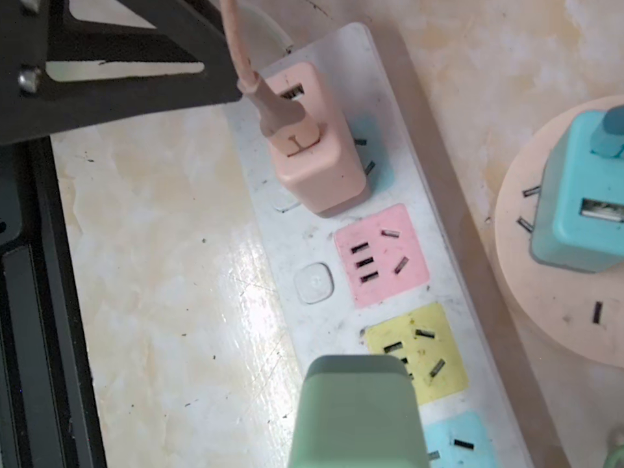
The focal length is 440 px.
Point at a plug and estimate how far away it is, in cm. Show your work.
Location: (317, 166)
Opposite edges: (271, 155), (348, 127)
Size in the image = √((348 - 271)² + (155 - 127)²) = 82 px
True size ≈ 2.8 cm
Depth = focal length × true size / size in the image = 440 × 2.8 / 82 = 15.0 cm
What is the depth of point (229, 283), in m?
0.234
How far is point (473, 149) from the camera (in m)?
0.214
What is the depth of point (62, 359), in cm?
24.9
